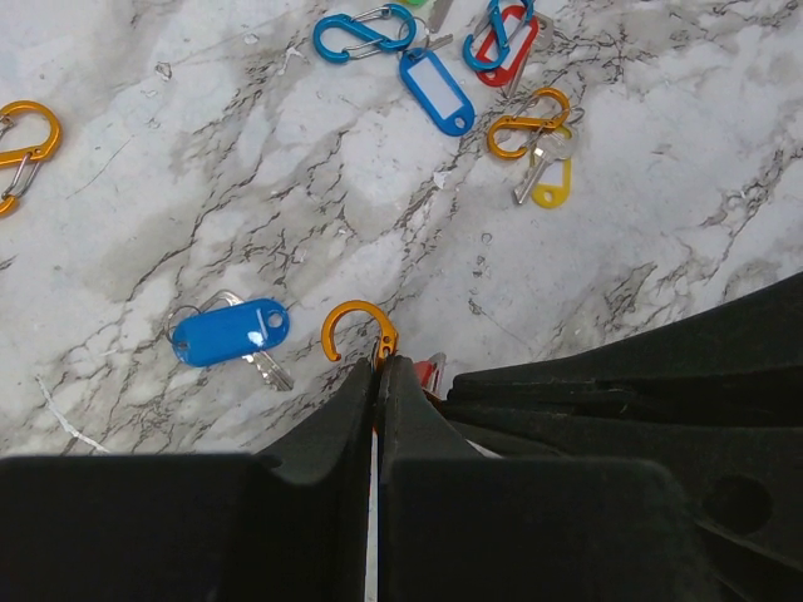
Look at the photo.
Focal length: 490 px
**Which would a lidar pulse from the camera bounce back from later: the red tag at pixel (497, 78) or the orange clip at pixel (389, 339)?**
The red tag.

**With focus locked on the orange clip at pixel (389, 339), does the blue clip at pixel (349, 24) sit in front of the focus or behind the focus?**
Behind the focus.

